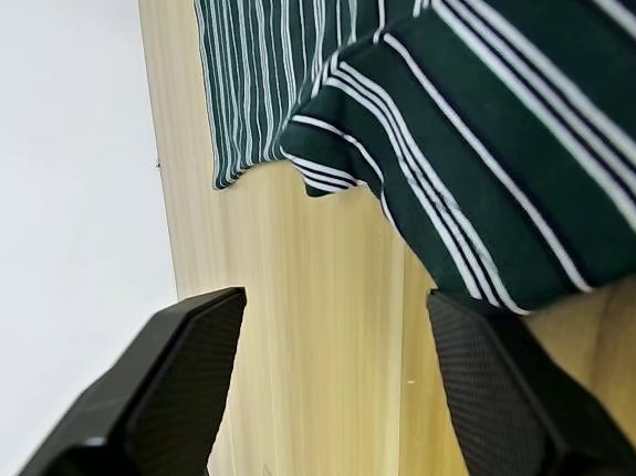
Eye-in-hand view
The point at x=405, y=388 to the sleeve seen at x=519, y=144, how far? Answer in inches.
4.0
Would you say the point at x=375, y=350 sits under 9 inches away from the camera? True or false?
True.
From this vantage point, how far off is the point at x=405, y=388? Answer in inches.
5.3
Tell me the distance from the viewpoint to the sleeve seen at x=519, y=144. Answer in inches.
3.4
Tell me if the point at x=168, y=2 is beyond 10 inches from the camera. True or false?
True.
